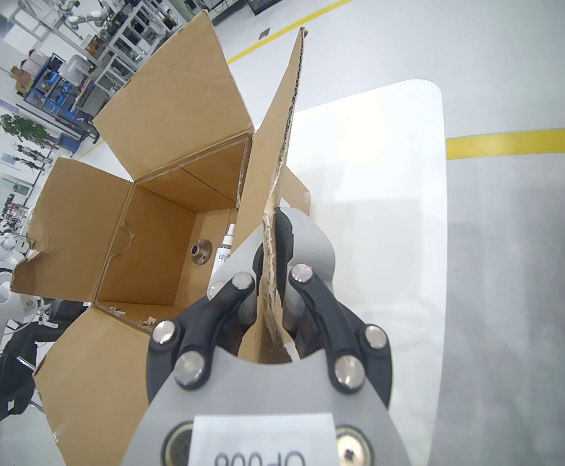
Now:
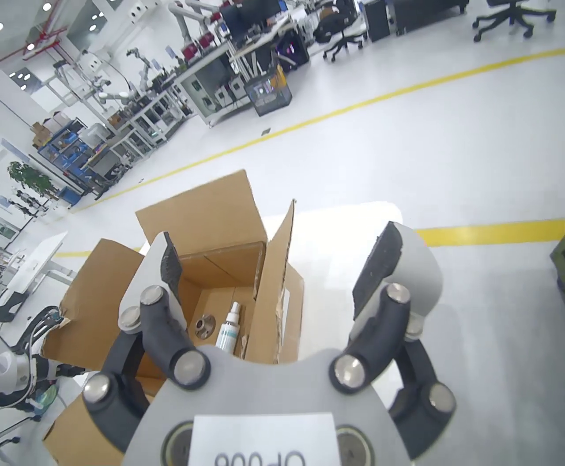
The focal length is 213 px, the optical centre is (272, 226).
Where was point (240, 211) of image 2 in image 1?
[209, 90]
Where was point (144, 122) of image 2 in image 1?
[124, 45]
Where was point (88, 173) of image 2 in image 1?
[80, 115]
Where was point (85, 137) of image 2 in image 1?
[67, 74]
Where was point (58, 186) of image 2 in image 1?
[54, 134]
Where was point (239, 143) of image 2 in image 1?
[233, 54]
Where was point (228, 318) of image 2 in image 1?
[225, 241]
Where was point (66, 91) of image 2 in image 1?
[34, 23]
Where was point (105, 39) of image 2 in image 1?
out of view
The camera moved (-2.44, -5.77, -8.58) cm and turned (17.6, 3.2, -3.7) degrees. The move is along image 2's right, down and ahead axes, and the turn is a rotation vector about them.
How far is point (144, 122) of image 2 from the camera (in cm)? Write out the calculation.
Same point in image 1: (124, 45)
Lens distortion: too large to triangulate
Estimated depth ≈ 459.1 cm
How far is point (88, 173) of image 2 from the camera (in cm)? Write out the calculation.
Same point in image 1: (80, 115)
Lens distortion: too large to triangulate
Estimated depth ≈ 463.7 cm
